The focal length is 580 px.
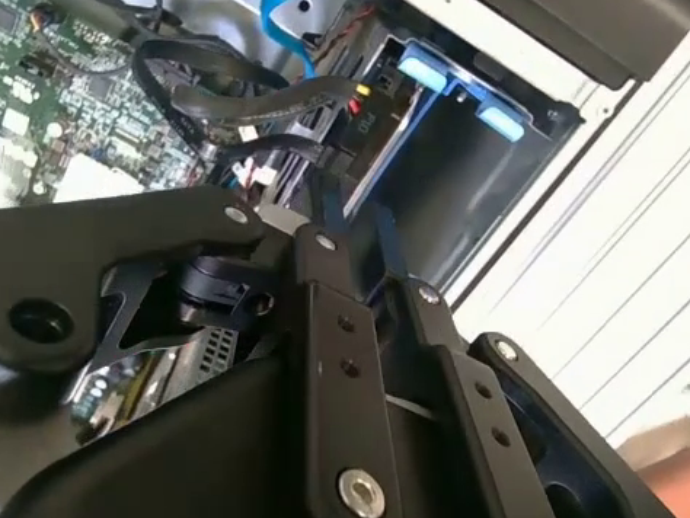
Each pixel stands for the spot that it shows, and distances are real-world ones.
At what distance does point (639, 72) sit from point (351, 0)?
11.0 centimetres

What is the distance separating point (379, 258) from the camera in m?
0.137

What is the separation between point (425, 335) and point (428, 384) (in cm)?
1.4

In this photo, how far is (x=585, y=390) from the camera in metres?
0.454

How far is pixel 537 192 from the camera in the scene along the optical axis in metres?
0.201

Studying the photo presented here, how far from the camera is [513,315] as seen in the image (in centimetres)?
42.1

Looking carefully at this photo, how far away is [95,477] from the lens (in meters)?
0.061

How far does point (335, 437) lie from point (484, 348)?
55 millimetres

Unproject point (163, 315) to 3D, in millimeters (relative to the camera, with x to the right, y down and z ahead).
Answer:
(-34, 10, 106)

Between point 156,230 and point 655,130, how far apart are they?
0.349 meters

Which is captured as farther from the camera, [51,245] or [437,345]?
[437,345]

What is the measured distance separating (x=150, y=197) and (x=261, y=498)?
60 mm

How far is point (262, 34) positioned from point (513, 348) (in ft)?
0.839

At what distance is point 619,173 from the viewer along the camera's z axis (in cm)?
36.9

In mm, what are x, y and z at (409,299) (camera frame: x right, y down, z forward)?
(14, 9, 126)

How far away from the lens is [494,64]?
187 millimetres

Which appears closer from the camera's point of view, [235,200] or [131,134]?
[235,200]

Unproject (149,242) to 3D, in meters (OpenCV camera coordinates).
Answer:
(-0.032, -0.003, 0.094)

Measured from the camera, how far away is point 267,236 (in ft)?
0.404

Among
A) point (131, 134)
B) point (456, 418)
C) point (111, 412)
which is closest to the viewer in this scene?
point (456, 418)

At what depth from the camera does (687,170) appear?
36.8cm

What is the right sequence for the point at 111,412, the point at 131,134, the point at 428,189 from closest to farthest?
the point at 428,189 → the point at 131,134 → the point at 111,412

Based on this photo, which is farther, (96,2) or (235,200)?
(96,2)
